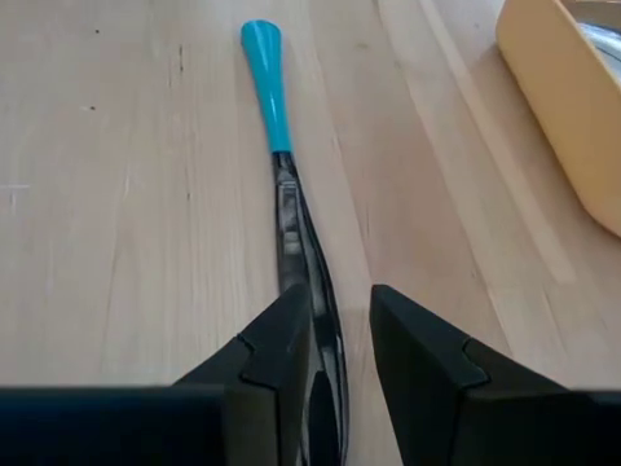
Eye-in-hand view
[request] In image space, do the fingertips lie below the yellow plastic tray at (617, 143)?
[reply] yes
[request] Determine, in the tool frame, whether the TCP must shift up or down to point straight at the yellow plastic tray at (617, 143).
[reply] up
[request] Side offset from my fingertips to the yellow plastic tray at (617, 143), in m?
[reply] right 0.121 meters
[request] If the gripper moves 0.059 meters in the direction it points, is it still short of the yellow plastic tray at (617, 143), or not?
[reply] yes
